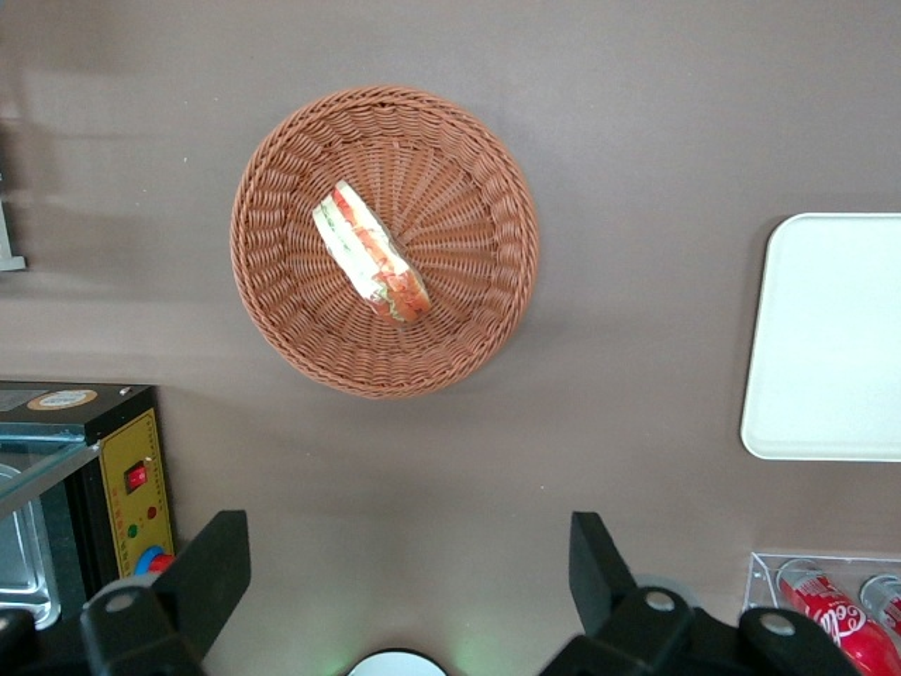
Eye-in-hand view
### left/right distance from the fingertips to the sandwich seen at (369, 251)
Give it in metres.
The arm's lateral step to align the jaws with the sandwich seen at (369, 251) is 0.059 m to the left.

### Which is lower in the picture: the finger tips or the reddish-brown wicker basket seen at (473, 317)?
The finger tips are lower in the picture.

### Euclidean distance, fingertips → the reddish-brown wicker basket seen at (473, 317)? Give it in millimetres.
From the end effector fingertips to the reddish-brown wicker basket seen at (473, 317) it is 417 mm.

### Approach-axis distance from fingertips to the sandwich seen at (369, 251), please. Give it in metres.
Counting only the direction the gripper points, the sandwich seen at (369, 251) is ahead of the jaw tips by 0.328 m.

